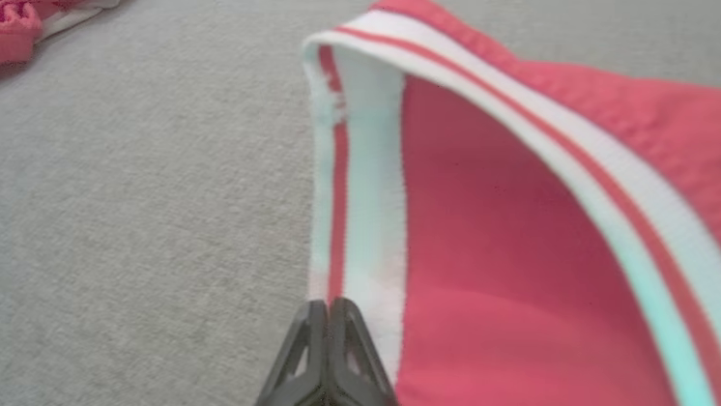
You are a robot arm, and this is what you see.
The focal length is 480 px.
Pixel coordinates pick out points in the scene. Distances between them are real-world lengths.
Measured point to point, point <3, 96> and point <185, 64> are 10 cm apart.
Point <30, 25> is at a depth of 27 cm.
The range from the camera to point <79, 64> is 26 cm.
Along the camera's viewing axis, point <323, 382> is 8 cm out.
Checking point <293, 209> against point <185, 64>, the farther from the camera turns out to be point <185, 64>.
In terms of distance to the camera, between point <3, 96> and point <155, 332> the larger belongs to point <3, 96>.
